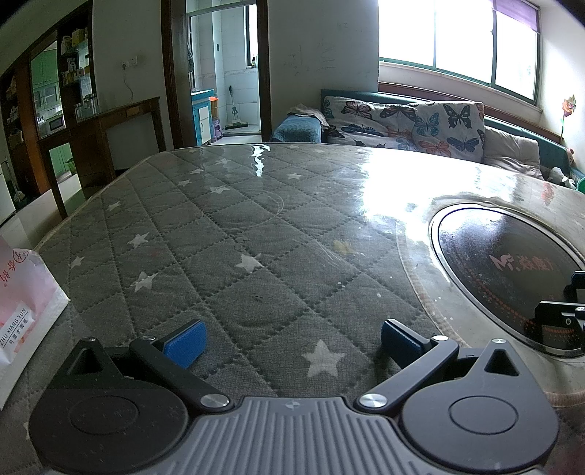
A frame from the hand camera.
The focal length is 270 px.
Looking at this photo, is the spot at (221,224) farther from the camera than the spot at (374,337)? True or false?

True

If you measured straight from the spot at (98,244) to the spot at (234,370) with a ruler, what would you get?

About 23.5 cm

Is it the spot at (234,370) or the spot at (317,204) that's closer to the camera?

The spot at (234,370)

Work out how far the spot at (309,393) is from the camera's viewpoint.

About 13.6 cm

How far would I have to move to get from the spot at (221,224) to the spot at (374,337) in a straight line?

About 18.8 cm

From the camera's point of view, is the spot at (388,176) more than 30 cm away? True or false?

True

